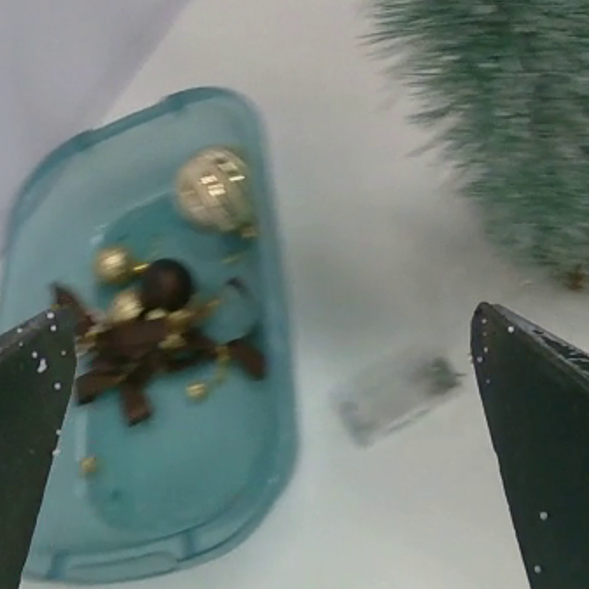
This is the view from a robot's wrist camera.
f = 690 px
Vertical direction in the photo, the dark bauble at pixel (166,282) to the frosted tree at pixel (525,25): up.
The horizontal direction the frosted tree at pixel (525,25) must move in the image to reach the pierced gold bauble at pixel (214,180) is left.
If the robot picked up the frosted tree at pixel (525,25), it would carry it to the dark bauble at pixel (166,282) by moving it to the left in the frame.
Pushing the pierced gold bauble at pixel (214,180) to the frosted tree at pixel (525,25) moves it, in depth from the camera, closer
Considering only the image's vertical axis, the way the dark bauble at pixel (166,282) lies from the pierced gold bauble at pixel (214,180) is down.
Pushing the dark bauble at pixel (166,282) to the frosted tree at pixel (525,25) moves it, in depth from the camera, closer
